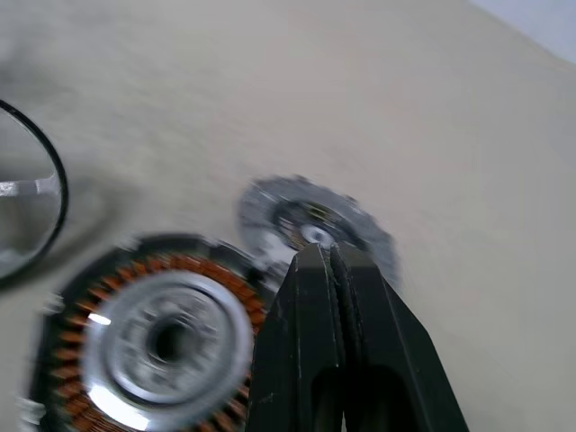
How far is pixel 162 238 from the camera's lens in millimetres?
151

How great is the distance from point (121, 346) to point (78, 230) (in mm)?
73

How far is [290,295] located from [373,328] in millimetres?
18

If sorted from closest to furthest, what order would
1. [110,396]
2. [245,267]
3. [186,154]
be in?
[110,396] → [245,267] → [186,154]

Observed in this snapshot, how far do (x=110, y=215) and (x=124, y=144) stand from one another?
5.5cm

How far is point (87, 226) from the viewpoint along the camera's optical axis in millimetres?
172

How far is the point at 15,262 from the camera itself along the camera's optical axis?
0.153 m

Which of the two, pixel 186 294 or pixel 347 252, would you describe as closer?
pixel 347 252

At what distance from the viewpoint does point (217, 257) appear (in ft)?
0.504

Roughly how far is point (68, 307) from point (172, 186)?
0.299 feet

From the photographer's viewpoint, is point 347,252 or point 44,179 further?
point 44,179

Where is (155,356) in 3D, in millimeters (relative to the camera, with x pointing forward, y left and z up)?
(124, 45, -49)

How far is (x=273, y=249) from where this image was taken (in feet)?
0.524

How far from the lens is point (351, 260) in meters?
0.078

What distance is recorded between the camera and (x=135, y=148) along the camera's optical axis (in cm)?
21.5

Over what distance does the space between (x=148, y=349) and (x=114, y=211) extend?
0.085 m

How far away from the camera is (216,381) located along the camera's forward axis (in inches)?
4.87

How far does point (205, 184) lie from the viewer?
0.209 metres

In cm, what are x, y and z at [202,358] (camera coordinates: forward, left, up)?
(12.7, 2.9, -5.1)

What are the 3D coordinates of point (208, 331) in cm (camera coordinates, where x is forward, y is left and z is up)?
(13.3, 2.8, -4.3)

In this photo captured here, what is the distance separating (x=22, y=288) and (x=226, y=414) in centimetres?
10.2

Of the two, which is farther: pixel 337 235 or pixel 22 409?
pixel 337 235

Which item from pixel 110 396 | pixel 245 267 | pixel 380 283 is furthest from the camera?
pixel 245 267
